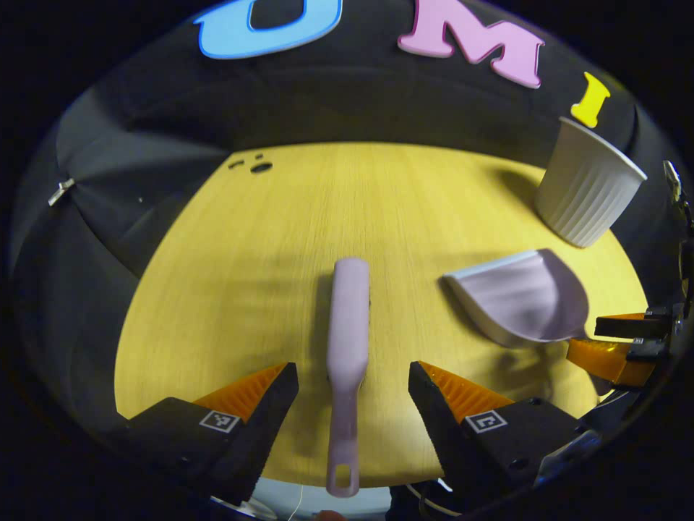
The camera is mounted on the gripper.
Of point x=183, y=174 and the yellow wooden desktop at x=291, y=217, the camera is farther from point x=183, y=174.
The z-distance from the camera to point x=337, y=248 is 12.7 inches.
In camera coordinates, point x=371, y=208 has a depth of 14.7 inches.
Between point x=337, y=248 and the yellow wooden desktop at x=291, y=217, the distance is 4.3 inches.
From the viewpoint of this photo, point x=457, y=227 is 13.5 inches away.
The direct distance between point x=472, y=129 and point x=371, y=208 works out to 16.3 inches.
Point x=268, y=165 lies at roughly 19.6 inches from the camera.
